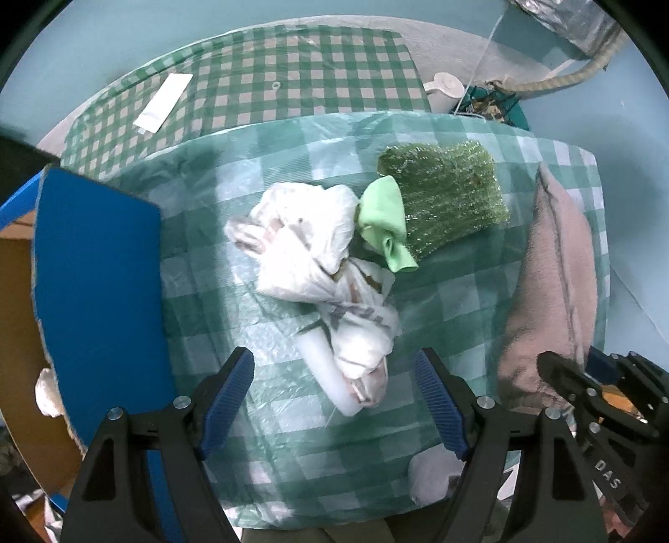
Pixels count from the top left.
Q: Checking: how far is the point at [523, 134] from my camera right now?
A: Around 178 millimeters.
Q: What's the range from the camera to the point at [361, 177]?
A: Around 170 millimeters.
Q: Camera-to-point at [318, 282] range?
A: Around 141 millimeters.
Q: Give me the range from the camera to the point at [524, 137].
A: Around 178 millimeters.
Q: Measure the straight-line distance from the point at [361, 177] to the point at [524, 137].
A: Around 194 millimeters.
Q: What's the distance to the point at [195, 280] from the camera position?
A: Around 164 millimeters.
